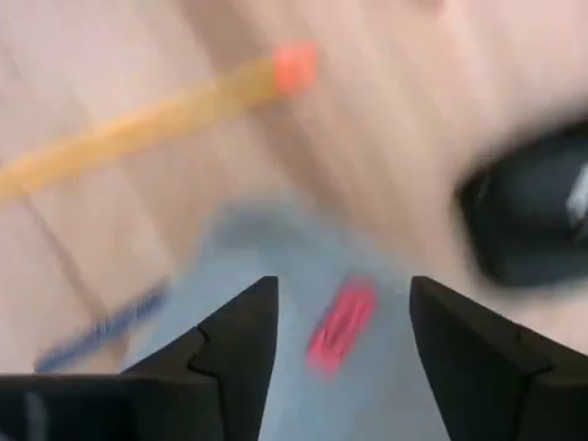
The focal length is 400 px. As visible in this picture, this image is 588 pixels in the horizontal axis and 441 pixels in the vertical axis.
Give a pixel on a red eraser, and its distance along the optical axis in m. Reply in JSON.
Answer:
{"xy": [341, 325], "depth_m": 0.225}

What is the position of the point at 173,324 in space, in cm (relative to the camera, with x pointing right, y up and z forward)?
(-6.6, -5.7, 21.9)

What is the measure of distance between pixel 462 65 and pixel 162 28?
163 millimetres

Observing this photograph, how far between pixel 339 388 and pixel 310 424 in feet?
0.089

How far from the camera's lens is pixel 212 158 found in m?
0.213

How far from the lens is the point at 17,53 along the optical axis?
0.200 metres

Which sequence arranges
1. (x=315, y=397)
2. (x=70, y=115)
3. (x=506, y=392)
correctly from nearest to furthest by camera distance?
1. (x=506, y=392)
2. (x=70, y=115)
3. (x=315, y=397)

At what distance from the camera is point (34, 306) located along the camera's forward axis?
0.697 feet

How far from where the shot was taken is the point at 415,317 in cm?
10.1

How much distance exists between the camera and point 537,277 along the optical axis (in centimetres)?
22.4

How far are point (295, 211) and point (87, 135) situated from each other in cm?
11.3

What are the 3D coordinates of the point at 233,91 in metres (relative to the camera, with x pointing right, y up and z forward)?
(-0.032, 0.068, 0.210)

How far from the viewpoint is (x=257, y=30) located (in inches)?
8.20

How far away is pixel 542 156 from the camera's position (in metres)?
0.218

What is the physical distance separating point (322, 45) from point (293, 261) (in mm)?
118

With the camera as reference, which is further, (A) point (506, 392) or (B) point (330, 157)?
(B) point (330, 157)

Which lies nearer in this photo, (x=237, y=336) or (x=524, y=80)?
(x=237, y=336)

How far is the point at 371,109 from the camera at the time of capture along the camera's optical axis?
0.714 ft
